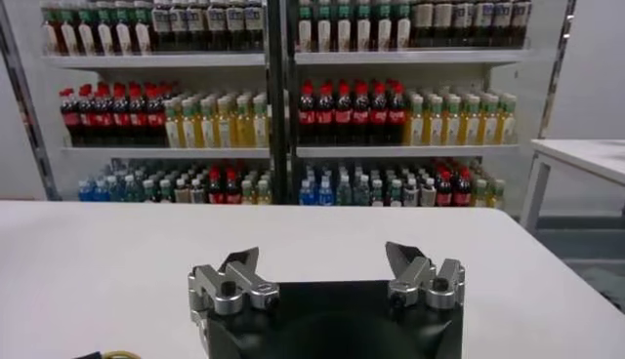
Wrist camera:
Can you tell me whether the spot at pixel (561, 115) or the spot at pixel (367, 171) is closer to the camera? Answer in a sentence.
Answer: It looks like the spot at pixel (367, 171) is nearer.
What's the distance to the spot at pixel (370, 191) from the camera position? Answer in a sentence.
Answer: It's about 1.37 m away.
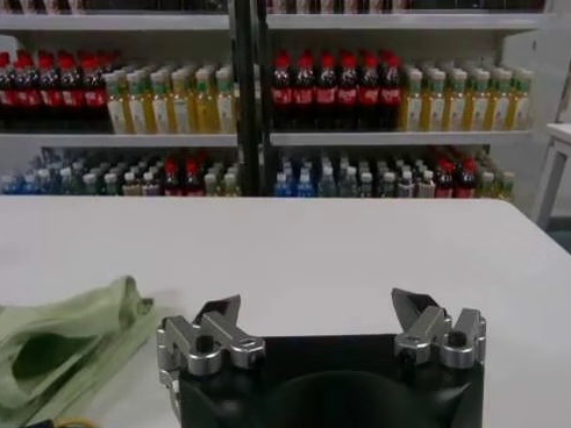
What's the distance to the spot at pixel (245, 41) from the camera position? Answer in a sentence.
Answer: It's about 1.11 m away.
